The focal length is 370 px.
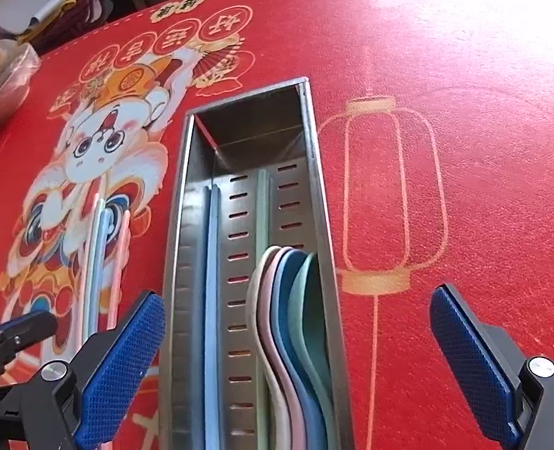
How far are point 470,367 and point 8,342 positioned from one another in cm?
23.6

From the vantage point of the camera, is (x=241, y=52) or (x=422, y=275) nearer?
(x=422, y=275)

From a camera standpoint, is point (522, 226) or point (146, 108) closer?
point (522, 226)

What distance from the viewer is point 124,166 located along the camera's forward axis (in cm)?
32.6

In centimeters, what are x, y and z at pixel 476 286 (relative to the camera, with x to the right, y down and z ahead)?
(11.1, 3.6, 18.3)

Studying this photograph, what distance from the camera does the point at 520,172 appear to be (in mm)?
203

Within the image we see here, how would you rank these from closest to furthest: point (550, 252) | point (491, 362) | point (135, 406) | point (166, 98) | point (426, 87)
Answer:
1. point (491, 362)
2. point (550, 252)
3. point (135, 406)
4. point (426, 87)
5. point (166, 98)

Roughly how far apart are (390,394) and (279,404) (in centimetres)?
5.8

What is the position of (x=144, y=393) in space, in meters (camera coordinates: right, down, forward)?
(-0.087, 0.111, 0.214)

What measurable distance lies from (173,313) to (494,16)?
0.381 meters

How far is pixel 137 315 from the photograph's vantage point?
0.327 feet

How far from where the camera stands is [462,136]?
9.03 inches

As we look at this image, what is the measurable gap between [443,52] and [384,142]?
0.388 ft

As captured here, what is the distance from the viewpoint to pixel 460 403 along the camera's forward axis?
0.158 metres

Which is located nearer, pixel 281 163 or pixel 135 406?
pixel 135 406

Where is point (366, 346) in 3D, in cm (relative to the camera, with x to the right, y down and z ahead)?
(4.8, 6.7, 19.0)

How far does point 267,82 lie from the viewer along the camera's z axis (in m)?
0.319

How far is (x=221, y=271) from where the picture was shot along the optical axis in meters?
0.239

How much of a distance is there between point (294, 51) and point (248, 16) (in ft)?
0.387

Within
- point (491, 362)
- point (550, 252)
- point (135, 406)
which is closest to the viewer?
point (491, 362)

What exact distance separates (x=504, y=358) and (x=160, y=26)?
0.551 metres

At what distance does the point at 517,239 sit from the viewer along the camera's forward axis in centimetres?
18.6

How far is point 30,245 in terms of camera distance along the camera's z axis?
32.3 centimetres
